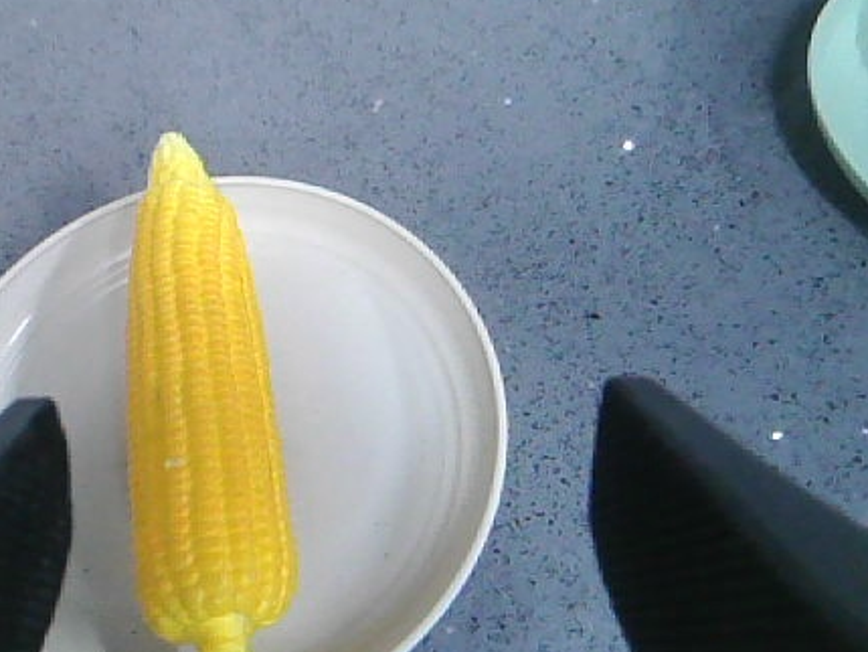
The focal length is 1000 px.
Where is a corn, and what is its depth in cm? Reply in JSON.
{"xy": [211, 503], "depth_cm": 29.5}
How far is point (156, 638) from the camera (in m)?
0.311
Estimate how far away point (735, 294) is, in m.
0.380
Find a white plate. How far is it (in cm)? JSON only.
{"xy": [389, 391], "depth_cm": 35.7}
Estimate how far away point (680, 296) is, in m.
0.382
